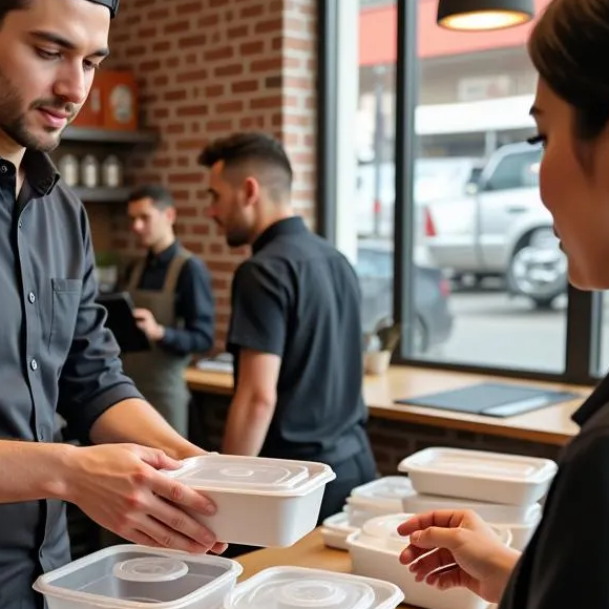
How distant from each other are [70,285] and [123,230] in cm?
387

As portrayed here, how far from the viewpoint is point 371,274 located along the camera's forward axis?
492 cm

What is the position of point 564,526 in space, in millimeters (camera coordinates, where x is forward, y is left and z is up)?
(735, -186, -159)

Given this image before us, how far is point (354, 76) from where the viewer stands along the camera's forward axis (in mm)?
4925

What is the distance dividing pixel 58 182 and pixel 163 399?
2.56 metres

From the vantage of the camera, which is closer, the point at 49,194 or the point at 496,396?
the point at 49,194

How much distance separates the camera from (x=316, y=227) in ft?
16.3

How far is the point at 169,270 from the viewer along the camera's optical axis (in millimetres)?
4603

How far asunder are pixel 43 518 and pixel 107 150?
4.04 meters

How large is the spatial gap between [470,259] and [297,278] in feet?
6.64

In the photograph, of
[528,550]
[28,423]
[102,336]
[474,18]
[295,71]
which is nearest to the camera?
[528,550]

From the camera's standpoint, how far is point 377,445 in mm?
4274

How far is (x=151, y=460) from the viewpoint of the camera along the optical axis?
4.57ft

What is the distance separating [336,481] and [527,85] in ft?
7.06

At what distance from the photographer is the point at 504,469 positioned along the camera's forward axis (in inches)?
77.5

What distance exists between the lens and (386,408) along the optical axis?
3.68m

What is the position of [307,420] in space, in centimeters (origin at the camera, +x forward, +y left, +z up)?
(290, -1, -33)

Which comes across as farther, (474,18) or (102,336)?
(474,18)

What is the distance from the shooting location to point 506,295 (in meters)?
4.59

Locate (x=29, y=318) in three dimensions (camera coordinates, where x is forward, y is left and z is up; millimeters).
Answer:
(1649, 445, -22)

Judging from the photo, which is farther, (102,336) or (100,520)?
(102,336)

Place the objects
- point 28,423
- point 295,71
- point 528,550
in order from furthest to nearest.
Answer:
point 295,71, point 28,423, point 528,550

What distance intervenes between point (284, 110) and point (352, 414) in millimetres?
2131
